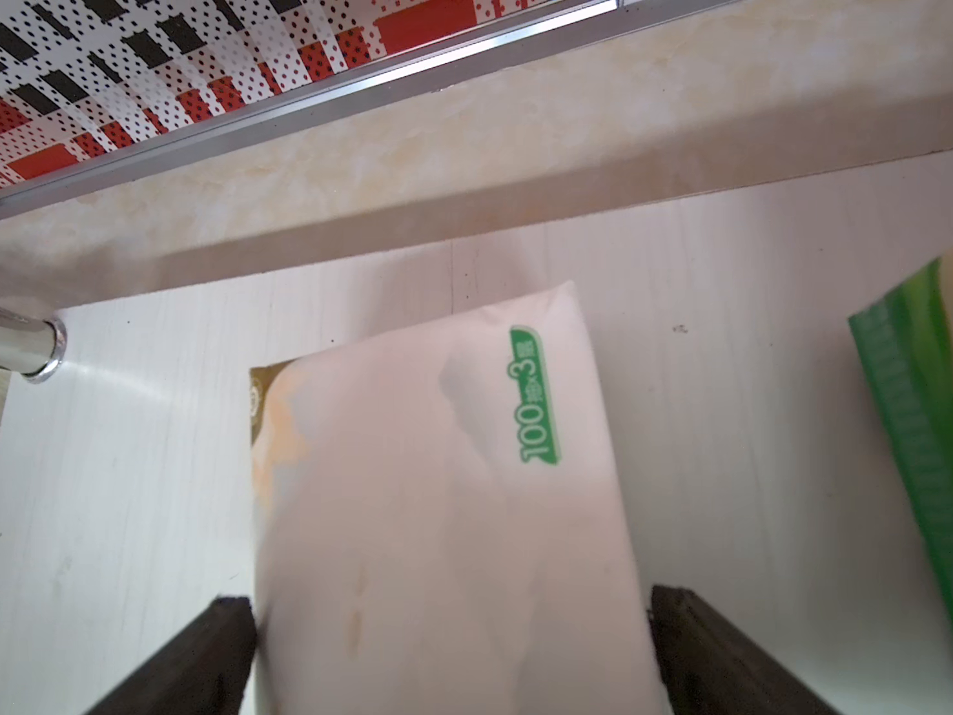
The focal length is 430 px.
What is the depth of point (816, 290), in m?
0.128
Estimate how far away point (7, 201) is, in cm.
40.3
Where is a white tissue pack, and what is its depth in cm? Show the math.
Position in the image: (429, 503)
Opposite edges: (256, 537), (627, 528)
Apparent size = sqrt((627 - 256)^2 + (537 - 528)^2) = 371 px
Real size ≈ 7.7 cm
Distance from the camera = focal length * real size / apparent size = 430 * 7.7 / 371 = 8.9 cm
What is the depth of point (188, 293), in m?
0.199
